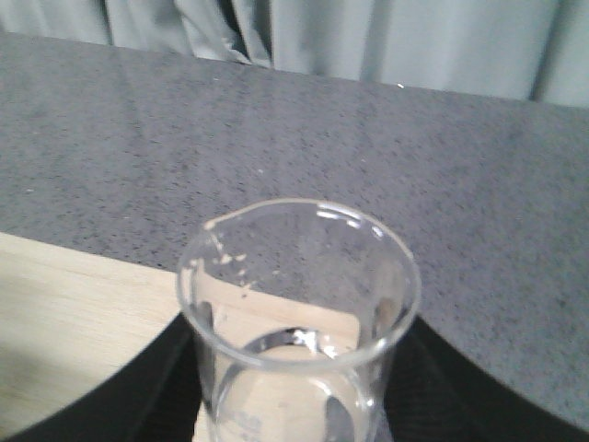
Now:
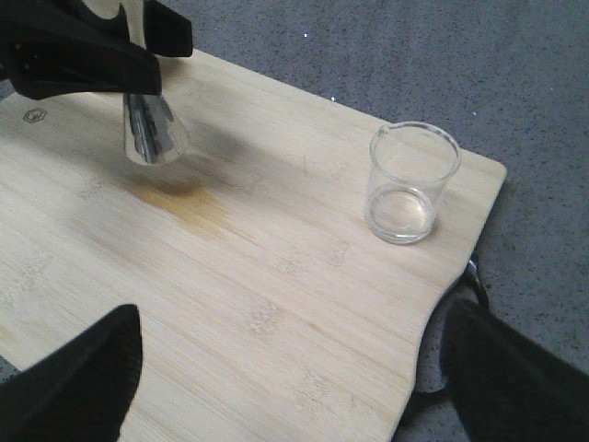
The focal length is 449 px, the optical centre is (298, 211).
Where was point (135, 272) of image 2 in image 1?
out of view
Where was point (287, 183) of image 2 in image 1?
hidden
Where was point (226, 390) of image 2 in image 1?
out of view
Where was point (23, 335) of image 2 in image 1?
out of view
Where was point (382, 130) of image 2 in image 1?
hidden
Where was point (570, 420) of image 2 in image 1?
on the gripper
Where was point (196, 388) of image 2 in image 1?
out of view
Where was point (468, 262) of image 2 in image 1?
out of view
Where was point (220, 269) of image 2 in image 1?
out of view
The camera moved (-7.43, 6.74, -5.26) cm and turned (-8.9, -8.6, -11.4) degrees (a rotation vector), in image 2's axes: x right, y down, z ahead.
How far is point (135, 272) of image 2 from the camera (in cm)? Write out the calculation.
Same point in image 1: out of view, so can't triangulate
Depth by eye ≈ 27.1 cm
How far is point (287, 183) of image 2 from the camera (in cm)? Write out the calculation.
Same point in image 1: hidden, so can't triangulate
Depth by eye ≈ 31.4 cm
